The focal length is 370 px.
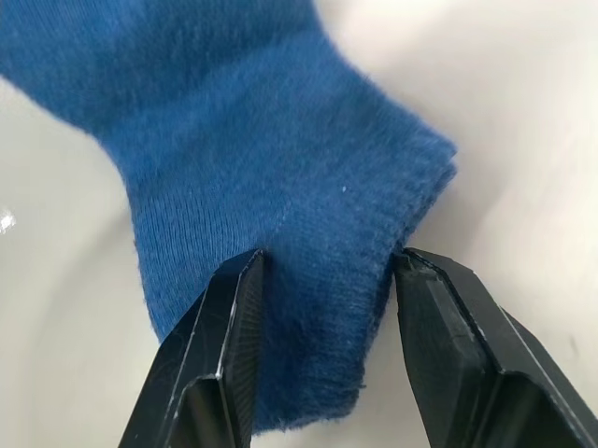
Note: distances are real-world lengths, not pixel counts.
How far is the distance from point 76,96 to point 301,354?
0.095m

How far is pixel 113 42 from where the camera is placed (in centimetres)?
10.2

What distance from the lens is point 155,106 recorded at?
4.26 inches

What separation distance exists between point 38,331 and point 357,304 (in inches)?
4.00

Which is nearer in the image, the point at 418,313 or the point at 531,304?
the point at 418,313

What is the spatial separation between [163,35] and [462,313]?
10.3cm

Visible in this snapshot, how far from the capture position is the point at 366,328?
86 millimetres

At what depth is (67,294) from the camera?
117 mm

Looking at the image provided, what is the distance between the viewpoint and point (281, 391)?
0.279ft

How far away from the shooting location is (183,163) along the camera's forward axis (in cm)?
10.5

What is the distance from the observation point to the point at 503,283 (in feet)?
0.324

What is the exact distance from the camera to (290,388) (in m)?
0.085

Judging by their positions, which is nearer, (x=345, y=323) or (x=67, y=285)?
(x=345, y=323)

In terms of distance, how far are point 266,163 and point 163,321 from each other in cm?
5.0

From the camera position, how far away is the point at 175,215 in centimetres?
10.3

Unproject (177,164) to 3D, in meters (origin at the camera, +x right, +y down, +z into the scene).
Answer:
(-0.033, -0.017, 0.105)

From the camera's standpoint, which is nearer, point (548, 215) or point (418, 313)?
point (418, 313)

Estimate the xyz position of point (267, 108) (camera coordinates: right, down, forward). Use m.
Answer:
(-0.007, -0.032, 0.102)

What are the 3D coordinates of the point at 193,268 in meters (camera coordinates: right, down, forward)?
(-0.027, 0.012, 0.098)

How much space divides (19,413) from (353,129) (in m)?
0.130

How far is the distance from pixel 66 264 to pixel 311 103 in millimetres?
93
